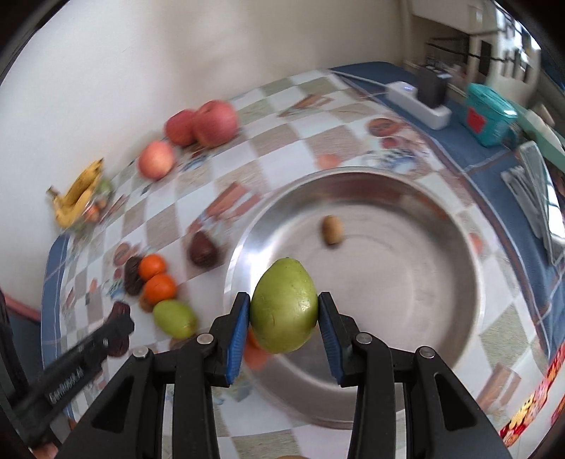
* **which farther pixel (190, 305) vs pixel (176, 191):** Pixel (176, 191).
* **range to pixel (378, 198):** 20.9 centimetres.
* **farther from camera (pixel (341, 326) vs pixel (151, 79)):** Pixel (151, 79).
* **pixel (151, 79) → pixel (341, 326) length:** 52.7 centimetres.
